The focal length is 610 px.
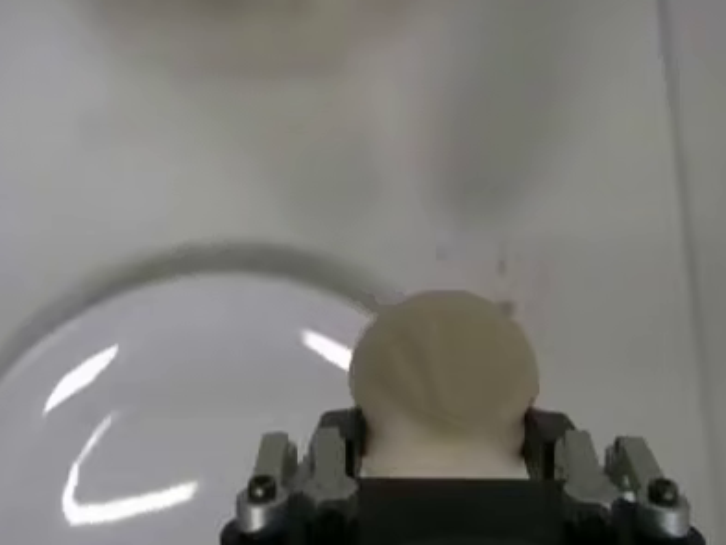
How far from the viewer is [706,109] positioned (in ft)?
1.38

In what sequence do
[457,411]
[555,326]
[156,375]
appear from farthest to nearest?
[555,326] → [156,375] → [457,411]

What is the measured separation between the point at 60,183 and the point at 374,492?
0.30 m

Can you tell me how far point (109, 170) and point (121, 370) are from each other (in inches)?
4.68

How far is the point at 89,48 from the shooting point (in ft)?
1.27

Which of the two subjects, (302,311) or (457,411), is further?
(302,311)

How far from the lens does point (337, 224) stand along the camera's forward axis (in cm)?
38.9

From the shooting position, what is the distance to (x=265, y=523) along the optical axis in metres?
0.14

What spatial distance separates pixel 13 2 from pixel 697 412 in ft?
1.67

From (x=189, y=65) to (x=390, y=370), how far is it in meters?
0.27

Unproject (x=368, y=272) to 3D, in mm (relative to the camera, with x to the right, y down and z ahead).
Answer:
(4, 0, 383)

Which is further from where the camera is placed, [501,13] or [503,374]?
[501,13]

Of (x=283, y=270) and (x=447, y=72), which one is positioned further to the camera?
(x=447, y=72)

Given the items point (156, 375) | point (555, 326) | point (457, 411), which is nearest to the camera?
point (457, 411)

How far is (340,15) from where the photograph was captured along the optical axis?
405 mm

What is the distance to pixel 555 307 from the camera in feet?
1.31

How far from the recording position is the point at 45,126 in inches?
14.94

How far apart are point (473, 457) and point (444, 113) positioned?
26.3 centimetres

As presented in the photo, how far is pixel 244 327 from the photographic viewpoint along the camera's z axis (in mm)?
370

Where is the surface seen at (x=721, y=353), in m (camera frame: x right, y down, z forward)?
(0.249, 0.056, 0.404)

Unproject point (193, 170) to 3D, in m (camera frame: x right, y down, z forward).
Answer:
(-0.103, -0.062, 0.385)

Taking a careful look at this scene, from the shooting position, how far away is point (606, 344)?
0.40 m

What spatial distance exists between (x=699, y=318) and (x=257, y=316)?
0.975 ft
